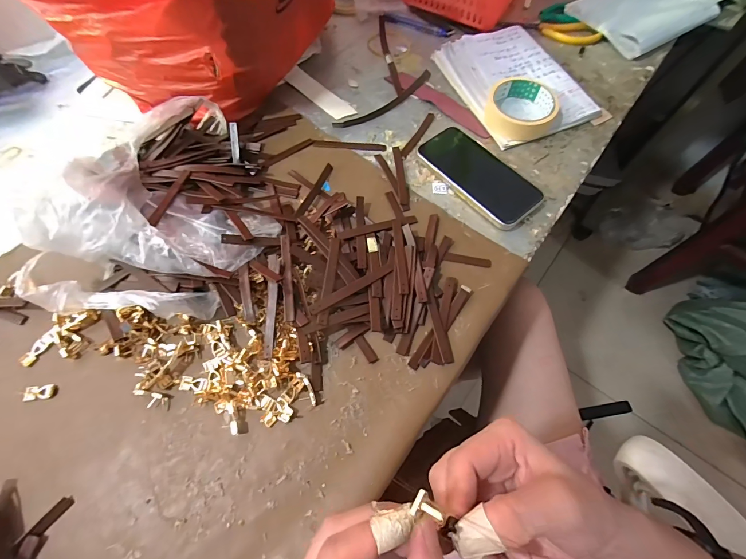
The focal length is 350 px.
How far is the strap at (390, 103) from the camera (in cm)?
50.3
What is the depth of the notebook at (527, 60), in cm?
51.2
